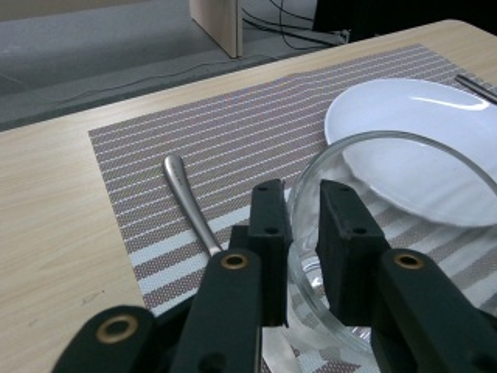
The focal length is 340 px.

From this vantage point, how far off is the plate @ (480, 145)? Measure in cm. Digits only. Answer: 30.7
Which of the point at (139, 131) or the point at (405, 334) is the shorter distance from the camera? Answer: point at (405, 334)
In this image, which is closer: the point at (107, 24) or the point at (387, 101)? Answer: point at (387, 101)
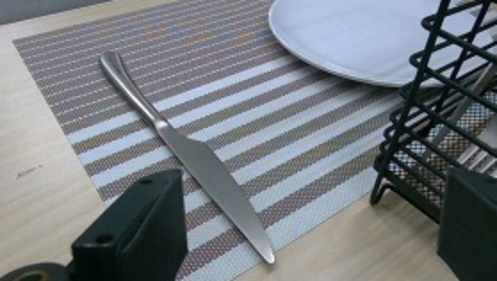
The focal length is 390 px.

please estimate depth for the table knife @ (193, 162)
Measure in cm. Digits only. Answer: 23.7
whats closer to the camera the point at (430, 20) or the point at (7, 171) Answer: point at (430, 20)
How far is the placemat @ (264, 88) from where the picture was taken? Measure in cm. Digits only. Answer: 30.6
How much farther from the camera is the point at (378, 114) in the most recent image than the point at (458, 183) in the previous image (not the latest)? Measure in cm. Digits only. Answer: 13.4
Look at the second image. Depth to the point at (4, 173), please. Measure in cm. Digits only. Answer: 24.1
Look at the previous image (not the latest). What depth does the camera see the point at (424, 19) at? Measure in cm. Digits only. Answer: 124.5
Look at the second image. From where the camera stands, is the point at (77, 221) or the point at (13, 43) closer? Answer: point at (77, 221)
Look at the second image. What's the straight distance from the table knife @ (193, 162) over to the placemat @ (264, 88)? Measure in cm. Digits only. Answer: 9.9
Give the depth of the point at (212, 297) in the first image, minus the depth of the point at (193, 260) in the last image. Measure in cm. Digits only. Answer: -13.3
